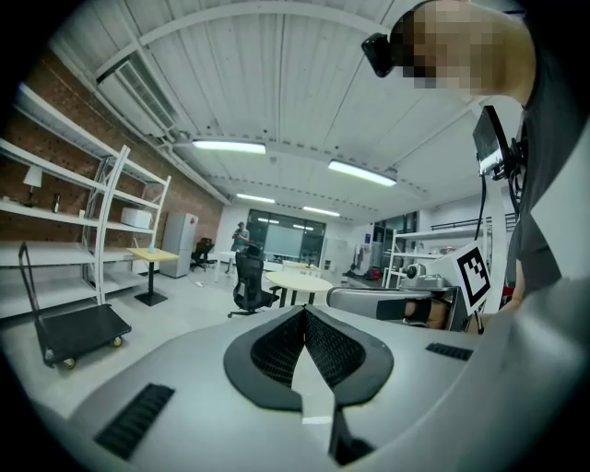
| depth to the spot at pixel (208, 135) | 1.94 m |
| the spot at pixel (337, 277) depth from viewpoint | 5.59 m |
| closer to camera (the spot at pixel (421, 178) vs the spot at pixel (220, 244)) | The spot at pixel (421, 178) |
